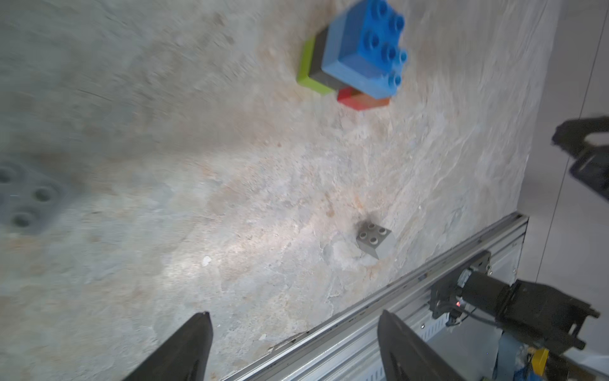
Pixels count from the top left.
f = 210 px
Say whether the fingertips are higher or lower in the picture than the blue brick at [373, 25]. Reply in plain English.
The fingertips are lower in the picture.
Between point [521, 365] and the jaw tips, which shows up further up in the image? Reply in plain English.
In the image, the jaw tips appear further up.
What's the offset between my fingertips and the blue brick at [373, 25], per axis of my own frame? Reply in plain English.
4.6 centimetres right, 11.8 centimetres up and 9.5 centimetres forward in the hand's frame.
